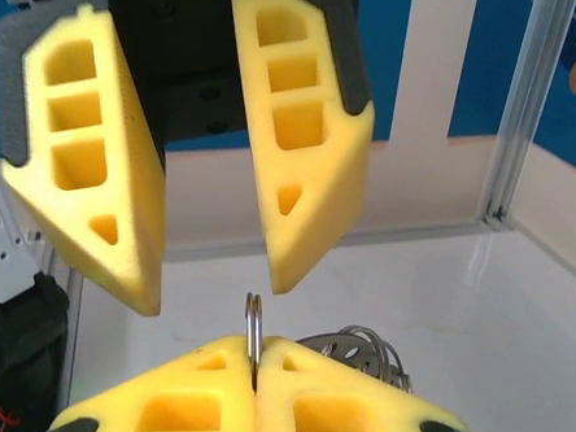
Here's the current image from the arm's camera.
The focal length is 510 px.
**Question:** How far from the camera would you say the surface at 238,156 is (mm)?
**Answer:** roughly 790 mm

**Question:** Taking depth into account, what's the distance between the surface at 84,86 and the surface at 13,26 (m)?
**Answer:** roughly 0.027 m

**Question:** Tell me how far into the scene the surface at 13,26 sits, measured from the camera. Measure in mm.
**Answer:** roughly 110 mm

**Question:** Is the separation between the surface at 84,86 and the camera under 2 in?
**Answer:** no

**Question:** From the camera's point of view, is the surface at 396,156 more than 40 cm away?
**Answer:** yes

